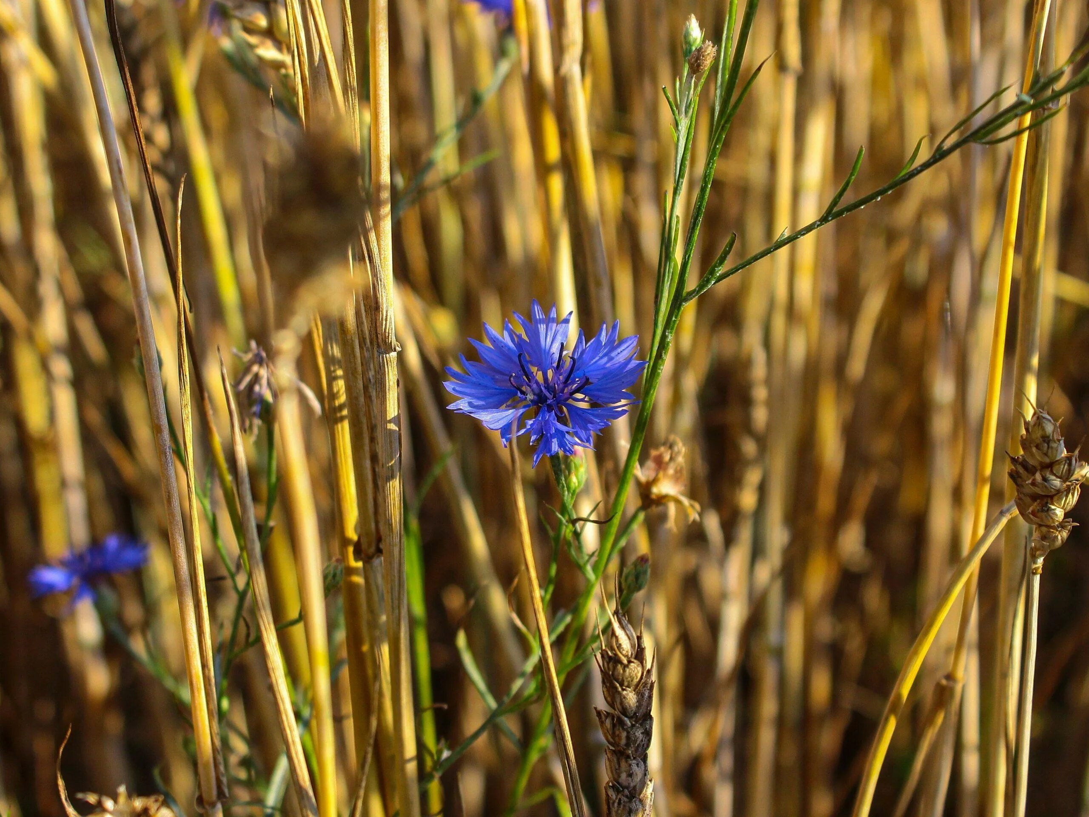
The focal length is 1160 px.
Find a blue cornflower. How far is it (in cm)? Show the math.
Location: (548, 381)
Endpoints: (446, 386), (637, 377)
Size in pixels = sqrt((637 - 446)^2 + (386 - 377)^2) = 191 px
Real size: about 3.8 cm
Distance from the camera = focal length * real size / size in pixels = 1160 * 3.8 / 191 = 23.1 cm
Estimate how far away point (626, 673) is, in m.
0.207
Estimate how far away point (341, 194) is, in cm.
13.2
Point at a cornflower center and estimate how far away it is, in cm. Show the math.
Location: (548, 381)
Endpoints: (511, 382), (588, 379)
Size in pixels = sqrt((588 - 511)^2 + (382 - 379)^2) = 77 px
Real size: about 1.5 cm
Distance from the camera = focal length * real size / size in pixels = 1160 * 1.5 / 77 = 22.6 cm
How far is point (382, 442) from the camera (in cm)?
21.4
